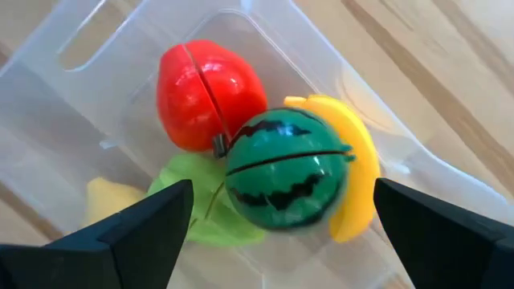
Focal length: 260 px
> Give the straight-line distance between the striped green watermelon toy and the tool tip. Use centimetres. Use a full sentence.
The distance separating the striped green watermelon toy from the fingertips is 1.4 cm.
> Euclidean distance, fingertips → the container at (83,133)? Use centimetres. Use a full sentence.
Measured at the fingertips, my distance to the container is 15.8 cm.
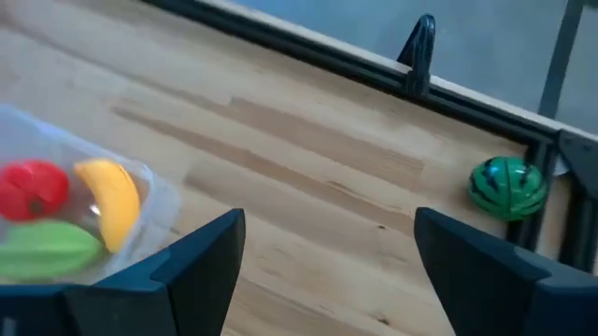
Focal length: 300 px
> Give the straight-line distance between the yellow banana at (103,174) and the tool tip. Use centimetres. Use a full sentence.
The distance separating the yellow banana from the fingertips is 28.2 cm.
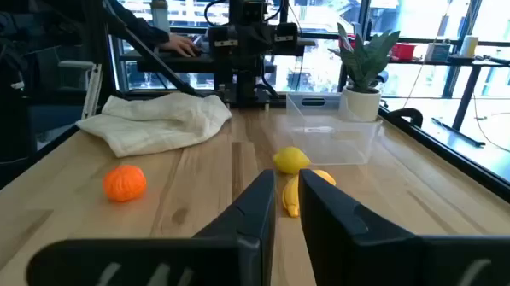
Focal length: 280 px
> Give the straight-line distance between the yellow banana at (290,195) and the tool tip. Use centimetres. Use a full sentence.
The distance separating the yellow banana at (290,195) from the fingertips is 26.7 cm.
